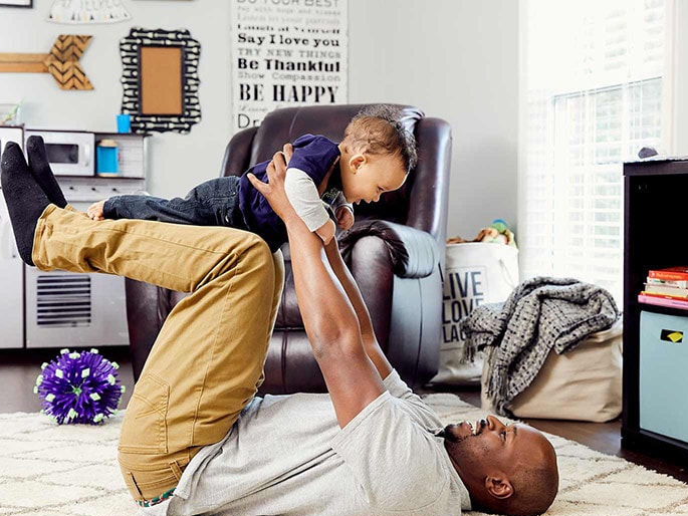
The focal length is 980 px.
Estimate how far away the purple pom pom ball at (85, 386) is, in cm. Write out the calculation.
Opposite edges: (34, 387), (124, 387)
Physical size ≈ 29.8 cm
Apparent size = 124 - 34 = 90 px
Distance from the camera = focal length · physical size / apparent size = 980 · 29.8 / 90 = 324.5 cm
